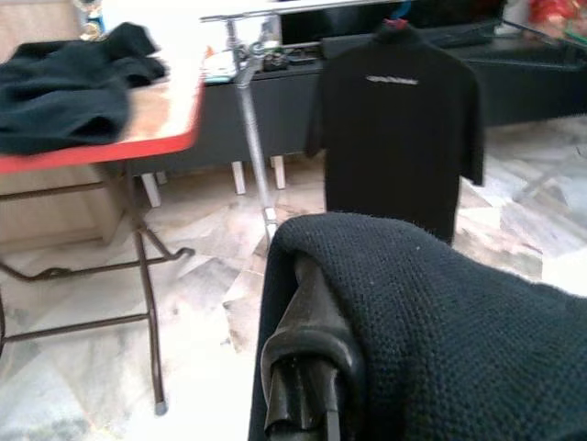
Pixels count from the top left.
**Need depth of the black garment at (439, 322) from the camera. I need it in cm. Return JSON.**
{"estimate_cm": 6.3}

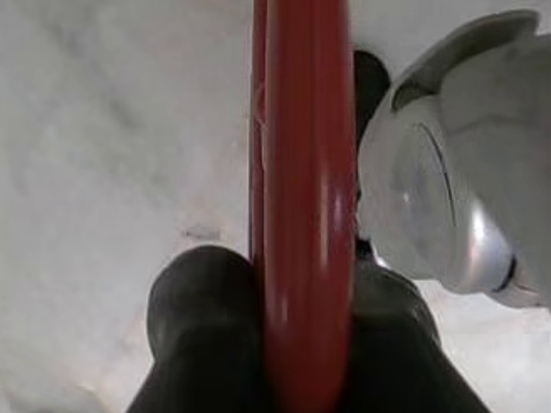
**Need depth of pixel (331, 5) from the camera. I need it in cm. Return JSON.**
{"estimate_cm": 6.6}

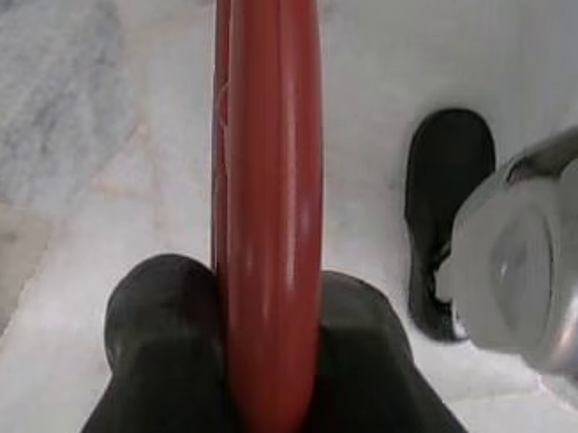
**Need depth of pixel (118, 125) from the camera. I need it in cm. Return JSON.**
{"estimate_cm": 61.5}

